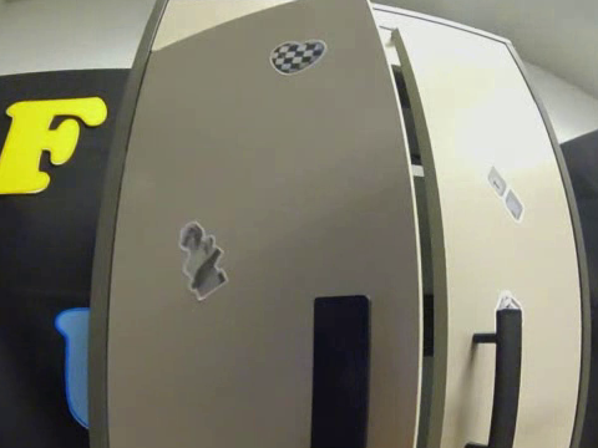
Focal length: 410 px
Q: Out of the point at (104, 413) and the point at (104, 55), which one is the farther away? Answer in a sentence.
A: Checking the point at (104, 413) against the point at (104, 55), the farther from the camera turns out to be the point at (104, 55).
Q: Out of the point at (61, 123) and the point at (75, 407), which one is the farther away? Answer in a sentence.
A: Checking the point at (61, 123) against the point at (75, 407), the farther from the camera turns out to be the point at (61, 123).
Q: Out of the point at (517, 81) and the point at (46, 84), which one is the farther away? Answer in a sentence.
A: Checking the point at (517, 81) against the point at (46, 84), the farther from the camera turns out to be the point at (46, 84).
